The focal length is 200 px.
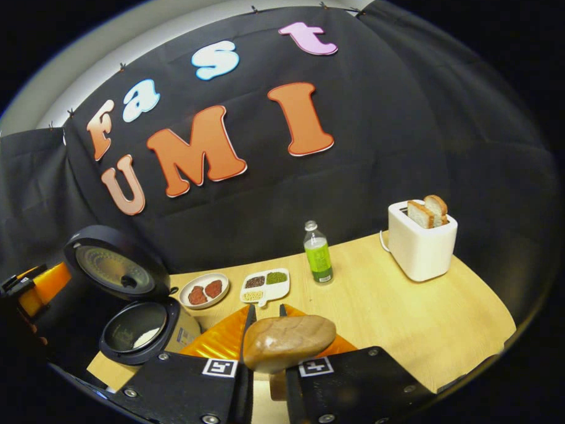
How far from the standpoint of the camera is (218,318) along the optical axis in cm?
47.5

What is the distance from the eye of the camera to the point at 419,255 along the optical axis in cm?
35.9

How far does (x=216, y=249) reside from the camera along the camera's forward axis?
0.788m

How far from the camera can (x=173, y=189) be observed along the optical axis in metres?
0.697

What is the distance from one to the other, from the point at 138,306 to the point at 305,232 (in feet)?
2.088

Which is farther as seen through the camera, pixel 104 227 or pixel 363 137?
pixel 363 137

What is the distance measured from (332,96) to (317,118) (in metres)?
0.121

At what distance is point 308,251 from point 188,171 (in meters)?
0.543

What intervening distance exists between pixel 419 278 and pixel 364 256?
23.4cm

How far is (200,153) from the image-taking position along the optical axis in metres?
0.650

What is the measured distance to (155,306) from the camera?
13.64 inches

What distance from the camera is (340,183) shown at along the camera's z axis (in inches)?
26.79

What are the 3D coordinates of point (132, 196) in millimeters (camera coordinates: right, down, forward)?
(-682, -87, 708)

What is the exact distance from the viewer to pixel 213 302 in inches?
21.31

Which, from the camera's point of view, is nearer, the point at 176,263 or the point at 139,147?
the point at 139,147

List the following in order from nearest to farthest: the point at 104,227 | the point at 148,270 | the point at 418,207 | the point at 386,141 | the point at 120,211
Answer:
the point at 104,227 < the point at 148,270 < the point at 418,207 < the point at 386,141 < the point at 120,211

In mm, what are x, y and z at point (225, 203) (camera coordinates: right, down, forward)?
(-214, -38, 717)

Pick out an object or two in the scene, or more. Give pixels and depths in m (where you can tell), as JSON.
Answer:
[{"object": "white toaster", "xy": [420, 247], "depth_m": 0.350}, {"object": "cooker", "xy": [134, 324], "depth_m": 0.338}, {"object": "wooden table", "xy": [424, 318]}, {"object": "plate", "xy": [205, 290], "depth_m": 0.622}, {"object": "wooden spoon", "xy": [287, 342]}, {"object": "green bottle", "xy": [319, 253], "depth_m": 0.482}]
